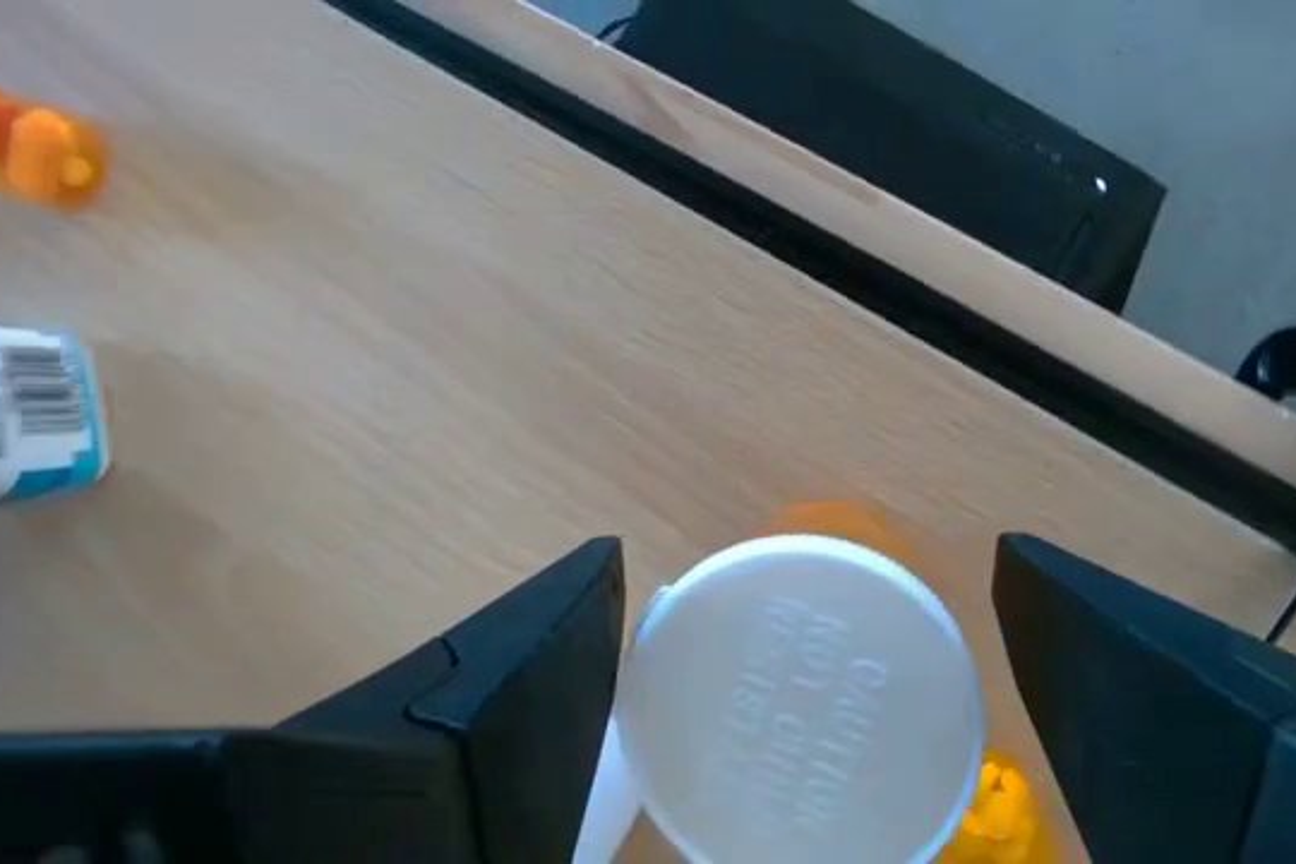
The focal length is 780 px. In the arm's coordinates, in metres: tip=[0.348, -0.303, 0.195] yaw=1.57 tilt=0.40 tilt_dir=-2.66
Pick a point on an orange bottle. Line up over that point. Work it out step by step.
Orange bottle: pixel (37, 154)
Spot straight below the gripper: (822, 565)
Offset right in the image ~ -0.177 m
Offset up in the image ~ 0.080 m
Image right, in the arm's axes = (cos(yaw), sin(yaw)) = (cos(1.57), sin(1.57)) = (0.001, 1.000)
Image up, in the arm's axes = (-sin(yaw), cos(yaw)) = (-1.000, 0.001)
Move = offset right * image right + offset up * image up = -0.177 * (0.001, 1.000) + 0.080 * (-1.000, 0.001) = (-0.080, -0.177) m
Target = tip + move = (0.348, -0.303) + (-0.080, -0.177) = (0.268, -0.480) m
Length of the move = sqrt((-0.080)**2 + (-0.177)**2) = 0.194 m
Lined up before moving (within 0.02 m)? 0.194 >= 0.02, so no
